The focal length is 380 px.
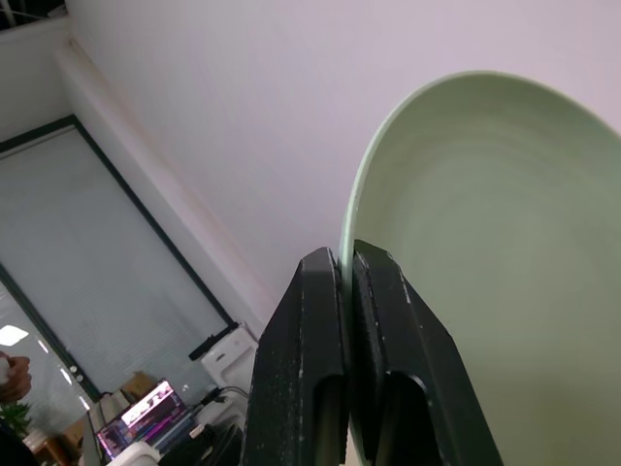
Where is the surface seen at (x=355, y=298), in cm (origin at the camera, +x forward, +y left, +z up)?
(7.8, -1.0, -1.3)

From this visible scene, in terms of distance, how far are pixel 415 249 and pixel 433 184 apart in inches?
0.95

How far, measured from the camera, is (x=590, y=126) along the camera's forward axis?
0.155 metres

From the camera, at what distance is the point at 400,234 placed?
0.409 feet

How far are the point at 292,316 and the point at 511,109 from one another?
0.420ft

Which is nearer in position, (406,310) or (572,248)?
(406,310)

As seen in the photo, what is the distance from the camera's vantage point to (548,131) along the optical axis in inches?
6.11

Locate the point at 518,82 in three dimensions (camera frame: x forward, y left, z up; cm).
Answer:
(14.1, -7.9, 5.6)

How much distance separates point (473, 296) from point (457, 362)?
7.8 centimetres

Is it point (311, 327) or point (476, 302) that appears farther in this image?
point (476, 302)

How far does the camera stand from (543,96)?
0.147 m

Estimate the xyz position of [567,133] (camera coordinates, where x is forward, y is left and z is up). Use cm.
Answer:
(15.6, -10.7, 4.1)

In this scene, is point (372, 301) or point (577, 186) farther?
point (577, 186)

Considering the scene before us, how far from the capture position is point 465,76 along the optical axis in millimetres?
128

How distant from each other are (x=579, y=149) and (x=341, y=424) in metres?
0.161

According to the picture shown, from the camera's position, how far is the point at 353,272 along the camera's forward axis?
0.083 meters

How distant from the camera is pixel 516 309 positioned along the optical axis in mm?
138

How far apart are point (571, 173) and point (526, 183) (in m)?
0.025

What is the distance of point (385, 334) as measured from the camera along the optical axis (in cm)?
6.5

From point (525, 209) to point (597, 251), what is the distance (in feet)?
0.124

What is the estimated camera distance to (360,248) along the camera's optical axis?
85 millimetres
